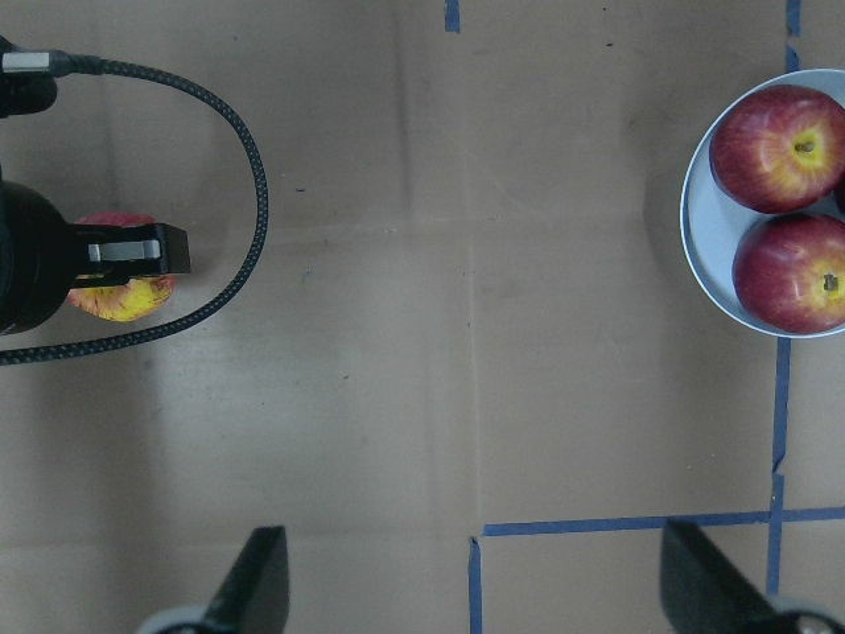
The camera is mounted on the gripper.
Relative to the gripper, the apple at (x=779, y=144) is on the right.
Only counting the approach direction, the apple at (x=779, y=144) is forward of the fingertip plane by 22.3 centimetres.
Seen from the wrist camera, the apple at (x=779, y=144) sits off the gripper axis vertically, at 14.0 centimetres up.
